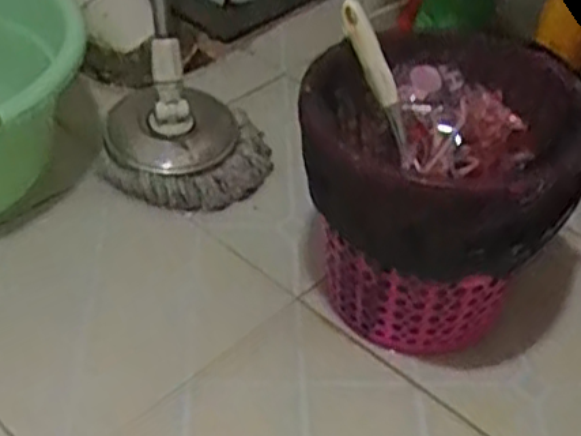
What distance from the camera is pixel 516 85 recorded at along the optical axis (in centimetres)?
81.3

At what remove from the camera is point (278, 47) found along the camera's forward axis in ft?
4.095

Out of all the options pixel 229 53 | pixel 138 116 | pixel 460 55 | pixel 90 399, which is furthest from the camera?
pixel 229 53

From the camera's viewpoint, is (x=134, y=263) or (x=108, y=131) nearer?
(x=134, y=263)

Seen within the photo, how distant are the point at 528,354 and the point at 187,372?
324 mm

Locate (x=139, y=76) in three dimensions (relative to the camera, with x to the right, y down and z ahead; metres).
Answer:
(-0.194, -0.181, 1.088)

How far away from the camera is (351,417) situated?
0.763 meters

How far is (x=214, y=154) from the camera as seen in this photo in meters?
1.039

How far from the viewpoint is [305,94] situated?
2.381 feet

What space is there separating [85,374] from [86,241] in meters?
0.153

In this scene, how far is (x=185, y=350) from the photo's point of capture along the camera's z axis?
0.797 meters

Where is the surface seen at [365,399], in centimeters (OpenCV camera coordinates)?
(6.8, 16.5, 78.1)

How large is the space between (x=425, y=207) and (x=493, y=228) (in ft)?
0.173

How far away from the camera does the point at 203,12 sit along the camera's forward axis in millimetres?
1281

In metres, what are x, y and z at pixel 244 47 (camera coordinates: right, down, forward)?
(-0.067, -0.247, 1.232)

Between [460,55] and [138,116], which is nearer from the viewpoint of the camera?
[460,55]

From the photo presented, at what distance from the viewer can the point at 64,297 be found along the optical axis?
2.759 feet

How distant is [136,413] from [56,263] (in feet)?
0.636

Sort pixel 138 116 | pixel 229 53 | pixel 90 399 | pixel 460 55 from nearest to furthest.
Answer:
pixel 90 399
pixel 460 55
pixel 138 116
pixel 229 53

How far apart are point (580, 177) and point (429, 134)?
0.581 ft

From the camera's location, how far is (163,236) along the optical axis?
908 mm

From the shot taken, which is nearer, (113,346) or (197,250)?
(113,346)

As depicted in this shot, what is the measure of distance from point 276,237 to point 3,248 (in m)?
0.286
